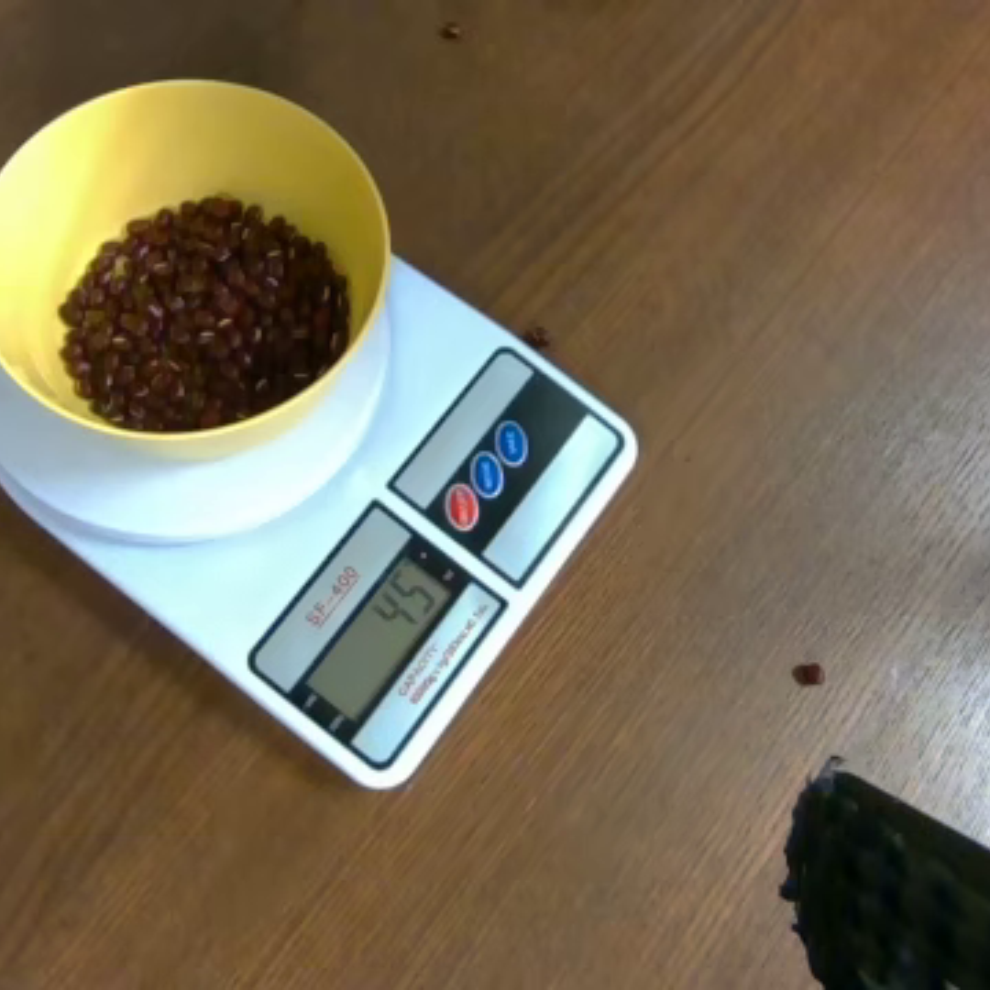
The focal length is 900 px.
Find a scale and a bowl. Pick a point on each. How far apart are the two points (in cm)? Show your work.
Scale: at (345, 554), depth: about 29.1 cm
Bowl: at (191, 138), depth: about 28.7 cm
Difference in the image plane: about 14.3 cm
Depth difference = 29.1 - 28.7 = 0.4 cm
Distance = sqrt(difference in the image plane^2 + depth difference^2) = sqrt(14.3^2 + 0.4^2) = 14.3 cm
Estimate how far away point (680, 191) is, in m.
0.366
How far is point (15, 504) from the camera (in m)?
0.318
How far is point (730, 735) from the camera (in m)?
0.297
